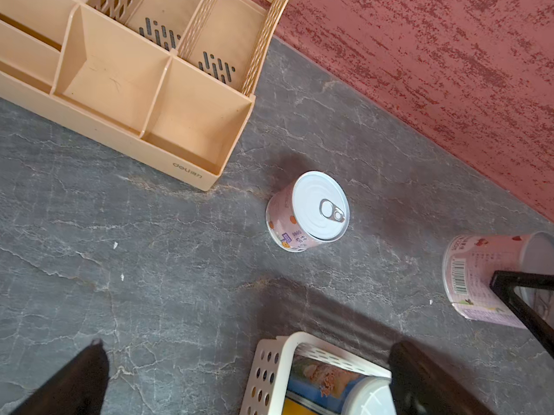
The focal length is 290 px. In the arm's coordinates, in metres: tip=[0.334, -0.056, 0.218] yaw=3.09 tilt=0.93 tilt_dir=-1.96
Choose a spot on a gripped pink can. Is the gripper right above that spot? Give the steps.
Gripped pink can: at (475, 276)
Where the gripper would land: (155, 333)
Gap right in the picture ~ 0.235 m
Gap up in the picture ~ 0.041 m
Picture right, in the arm's axes = (cos(yaw), sin(yaw)) = (cos(3.09), sin(3.09)) = (-0.999, 0.052)
Picture up, in the arm's axes = (-sin(yaw), cos(yaw)) = (-0.052, -0.999)
Move = gap right * picture right + gap up * picture up = 0.235 * (-0.999, 0.052) + 0.041 * (-0.052, -0.999) = (-0.237, -0.029) m
Goal = tip + move = (0.334, -0.056) + (-0.237, -0.029) = (0.097, -0.085) m
Distance to move = sqrt((-0.237)**2 + (-0.029)**2) = 0.239 m
Lined up (within 0.02 m)? 0.239 >= 0.02, so no
